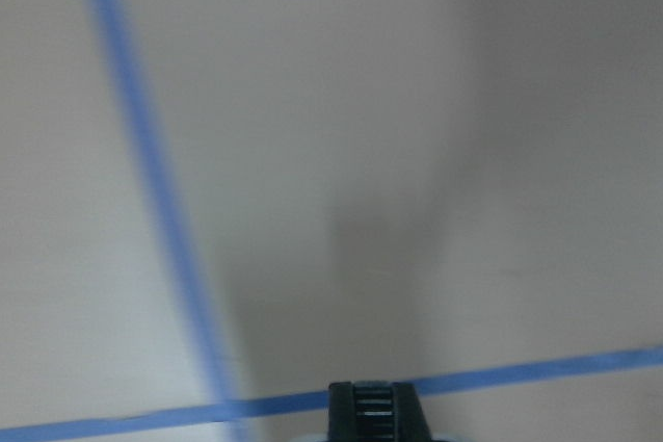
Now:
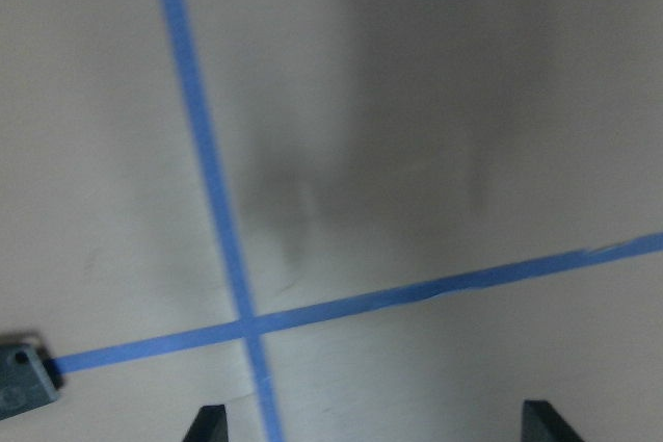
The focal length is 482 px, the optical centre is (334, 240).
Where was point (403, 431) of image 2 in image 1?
out of view
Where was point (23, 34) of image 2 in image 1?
out of view
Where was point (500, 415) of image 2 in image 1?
out of view
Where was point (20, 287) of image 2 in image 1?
out of view
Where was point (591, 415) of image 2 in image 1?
out of view
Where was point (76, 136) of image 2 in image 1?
out of view
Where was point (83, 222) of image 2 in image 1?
out of view
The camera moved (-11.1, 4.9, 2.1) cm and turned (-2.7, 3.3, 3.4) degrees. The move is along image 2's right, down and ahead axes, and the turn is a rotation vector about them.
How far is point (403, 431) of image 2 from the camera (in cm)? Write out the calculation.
In image 1: out of view, so can't triangulate
Estimated depth ~ 27.8 cm
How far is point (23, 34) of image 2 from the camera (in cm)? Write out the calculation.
In image 1: out of view, so can't triangulate
Estimated depth ~ 21.8 cm
